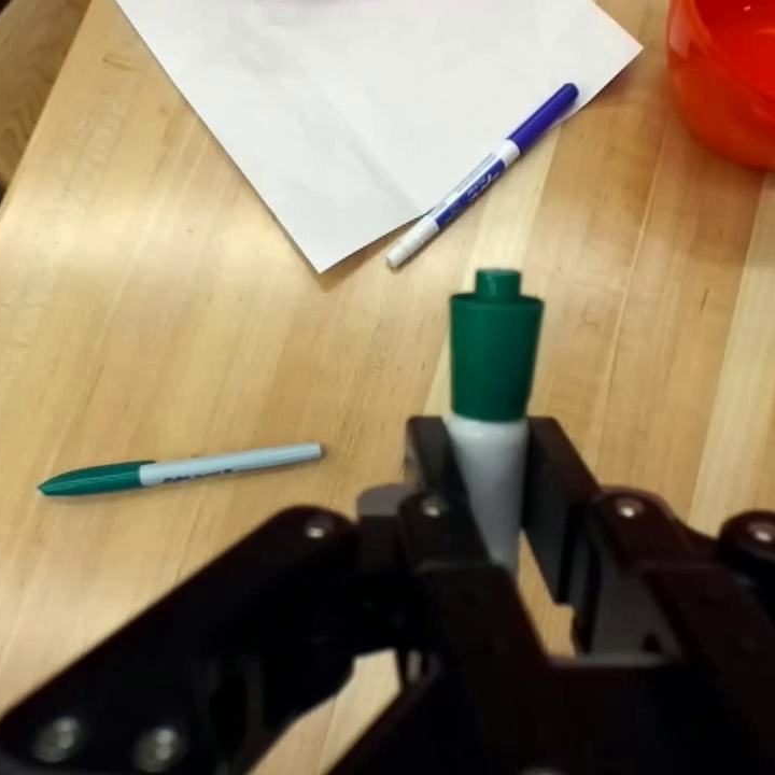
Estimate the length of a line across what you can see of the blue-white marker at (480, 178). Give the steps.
Actual span ≈ 13.8 cm
Opposite edges: (389, 264), (576, 89)
Span in pixels = √((576 - 389)² + (264 - 89)²) = 256 px
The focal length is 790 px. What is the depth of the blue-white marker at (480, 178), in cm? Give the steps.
Depth = focal length × actual span / span in pixels = 790 × 13.8 / 256 = 42.6 cm
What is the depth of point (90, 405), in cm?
41.4
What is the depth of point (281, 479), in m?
0.397
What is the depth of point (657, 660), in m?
0.095
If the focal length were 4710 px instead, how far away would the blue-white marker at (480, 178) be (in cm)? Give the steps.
Depth = focal length × actual span / span in pixels = 4710 × 13.8 / 256 = 253.9 cm
